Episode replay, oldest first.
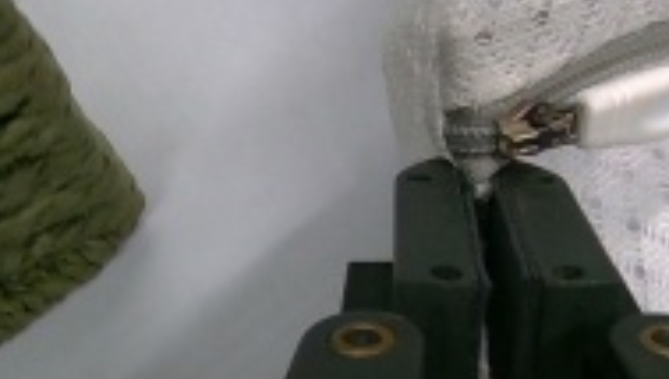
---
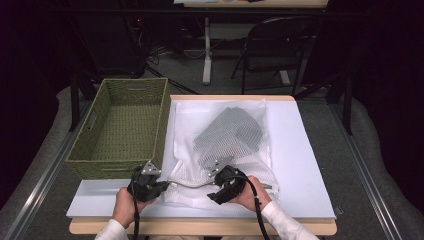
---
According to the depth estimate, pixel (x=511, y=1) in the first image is 8.2 centimeters from the camera.
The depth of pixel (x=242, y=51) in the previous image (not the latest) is 14.4 centimeters.
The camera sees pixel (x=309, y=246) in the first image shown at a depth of 13.2 centimeters.
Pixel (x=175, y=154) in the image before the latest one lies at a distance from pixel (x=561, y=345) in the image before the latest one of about 8.6 centimeters.
